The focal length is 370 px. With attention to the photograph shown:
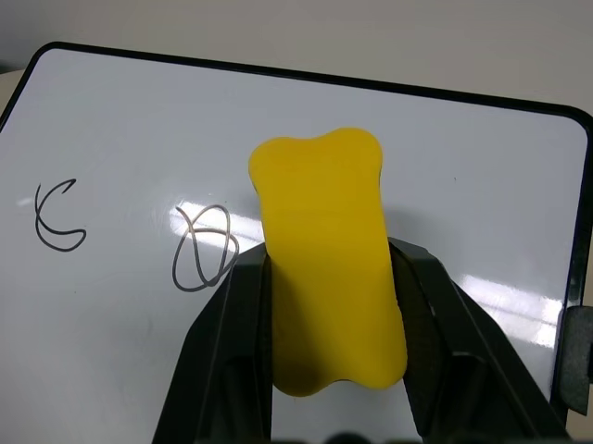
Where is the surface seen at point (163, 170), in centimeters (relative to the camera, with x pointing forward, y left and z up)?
(17.1, 6.1, 2.4)

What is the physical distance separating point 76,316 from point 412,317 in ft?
0.488

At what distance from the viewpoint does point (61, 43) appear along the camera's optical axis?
207 millimetres

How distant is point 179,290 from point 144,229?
0.034 metres

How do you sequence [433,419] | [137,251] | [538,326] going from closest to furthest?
[433,419]
[538,326]
[137,251]

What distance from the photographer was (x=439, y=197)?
5.67 inches

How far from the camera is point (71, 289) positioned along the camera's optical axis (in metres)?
0.164

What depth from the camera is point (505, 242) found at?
0.442 ft

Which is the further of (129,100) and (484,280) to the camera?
(129,100)

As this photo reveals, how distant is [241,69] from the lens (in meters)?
0.178

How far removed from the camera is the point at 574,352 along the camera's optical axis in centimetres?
12.1

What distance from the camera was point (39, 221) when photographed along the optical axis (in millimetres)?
178

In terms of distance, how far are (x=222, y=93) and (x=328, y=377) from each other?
14.1 centimetres

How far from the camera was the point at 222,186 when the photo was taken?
16.3cm

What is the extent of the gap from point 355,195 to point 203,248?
0.086 m

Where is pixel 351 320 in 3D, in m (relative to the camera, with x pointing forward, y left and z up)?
(0.083, -0.013, -0.022)

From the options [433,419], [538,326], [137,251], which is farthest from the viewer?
[137,251]

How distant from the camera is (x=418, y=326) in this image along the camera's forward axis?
74mm

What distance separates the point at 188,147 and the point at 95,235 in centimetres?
6.0

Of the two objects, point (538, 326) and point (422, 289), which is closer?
point (422, 289)

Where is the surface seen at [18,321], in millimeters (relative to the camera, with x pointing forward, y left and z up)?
(166, 127, -46)

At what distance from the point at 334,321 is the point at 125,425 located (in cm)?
11.3

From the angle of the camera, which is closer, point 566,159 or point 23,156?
point 566,159
